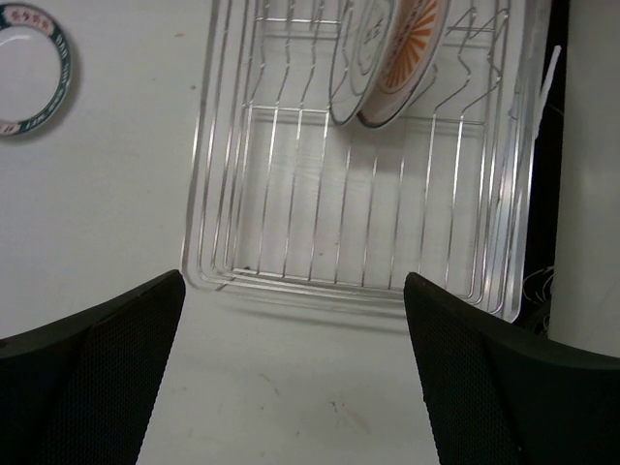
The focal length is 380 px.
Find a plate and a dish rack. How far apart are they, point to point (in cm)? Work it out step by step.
Plate: pixel (35, 53), depth ≈ 50.8 cm
Dish rack: pixel (311, 208), depth ≈ 46.0 cm
Offset in the image plane ≈ 43.0 cm
Depth offset = 50.8 - 46.0 = 4.8 cm
Total distance = √(offset in the image plane² + depth offset²) = √(43.0² + 4.8²) = 43.3 cm
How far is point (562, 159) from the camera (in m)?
0.453
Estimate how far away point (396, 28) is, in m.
0.299
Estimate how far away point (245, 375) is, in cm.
45.9
